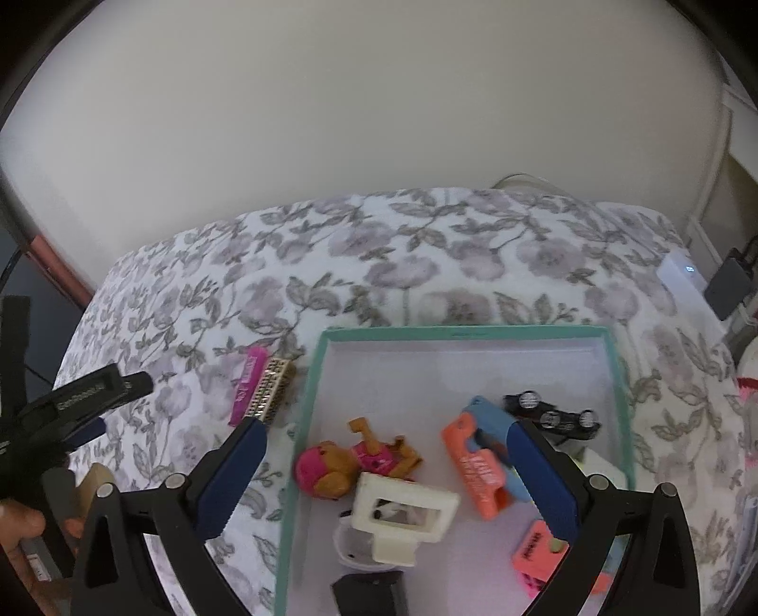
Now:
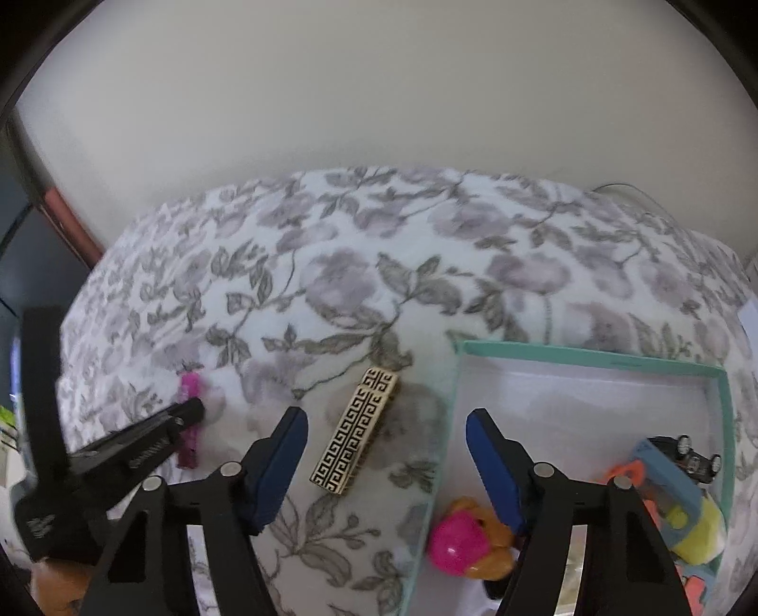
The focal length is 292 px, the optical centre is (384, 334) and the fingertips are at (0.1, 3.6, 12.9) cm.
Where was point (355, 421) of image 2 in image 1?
[262, 393]
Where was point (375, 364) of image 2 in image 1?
[280, 356]
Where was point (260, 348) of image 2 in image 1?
[211, 355]
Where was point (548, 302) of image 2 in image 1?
[407, 295]
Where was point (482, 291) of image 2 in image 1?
[353, 294]
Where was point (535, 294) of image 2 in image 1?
[398, 290]
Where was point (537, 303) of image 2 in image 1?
[397, 297]
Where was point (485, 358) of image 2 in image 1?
[345, 343]
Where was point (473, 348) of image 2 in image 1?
[332, 335]
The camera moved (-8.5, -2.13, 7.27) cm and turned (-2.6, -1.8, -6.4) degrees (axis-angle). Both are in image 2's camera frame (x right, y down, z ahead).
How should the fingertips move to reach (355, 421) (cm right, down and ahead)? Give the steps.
Match in image 1: (262, 393)
Lens distortion: too large to triangulate
Depth ≈ 16.4 cm
Right of the camera ≈ -1.7 cm
Down from the camera ≈ 5.1 cm
Offset = (right, down, depth) − fingertips = (-1.7, 5.1, 16.4) − (0.1, 3.6, 12.9) = (-1.8, 1.5, 3.5) cm
Between the fingers? no
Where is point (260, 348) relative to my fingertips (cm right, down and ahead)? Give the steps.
Match in image 1: (211, 355)
Lens distortion: too large to triangulate
Depth ≈ 21.8 cm
Right of the camera ≈ -9.9 cm
Down from the camera ≈ 1.2 cm
Offset = (right, down, depth) − fingertips = (-9.9, 1.2, 21.8) − (0.1, 3.6, 12.9) = (-10.0, -2.4, 8.9) cm
Between the fingers? no
